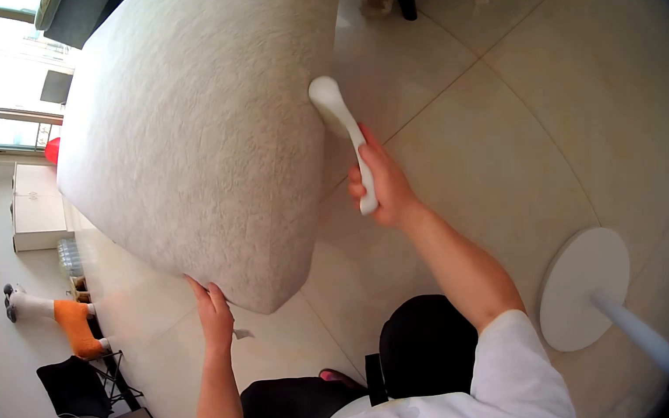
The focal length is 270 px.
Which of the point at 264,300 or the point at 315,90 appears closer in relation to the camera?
the point at 315,90

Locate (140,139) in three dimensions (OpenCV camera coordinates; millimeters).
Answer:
(-356, -128, 388)

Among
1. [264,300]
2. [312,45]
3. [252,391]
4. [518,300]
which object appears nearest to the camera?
[518,300]

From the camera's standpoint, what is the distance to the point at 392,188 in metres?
0.340

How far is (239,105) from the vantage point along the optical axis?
31.8 cm

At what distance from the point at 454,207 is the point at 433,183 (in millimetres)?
82

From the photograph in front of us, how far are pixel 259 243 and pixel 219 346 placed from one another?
18.8cm

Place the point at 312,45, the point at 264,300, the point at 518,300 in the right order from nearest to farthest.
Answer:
the point at 518,300 < the point at 312,45 < the point at 264,300

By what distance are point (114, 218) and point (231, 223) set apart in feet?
1.206

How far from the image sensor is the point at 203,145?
1.105 ft

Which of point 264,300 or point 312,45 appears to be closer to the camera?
point 312,45

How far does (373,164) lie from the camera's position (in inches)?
13.70

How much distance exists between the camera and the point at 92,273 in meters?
1.571

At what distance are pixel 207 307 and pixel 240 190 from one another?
8.14 inches

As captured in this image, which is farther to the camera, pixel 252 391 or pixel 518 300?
pixel 252 391

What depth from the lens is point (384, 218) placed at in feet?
1.187

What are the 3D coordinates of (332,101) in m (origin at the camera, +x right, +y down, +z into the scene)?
(0.000, -0.142, 0.337)

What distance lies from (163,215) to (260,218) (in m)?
0.188

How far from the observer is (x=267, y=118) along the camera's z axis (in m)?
0.323

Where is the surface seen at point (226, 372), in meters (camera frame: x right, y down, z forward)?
(-0.167, 0.268, 0.349)

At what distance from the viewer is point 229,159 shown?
0.331m

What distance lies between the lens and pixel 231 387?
34.9cm

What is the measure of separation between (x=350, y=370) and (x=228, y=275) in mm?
555
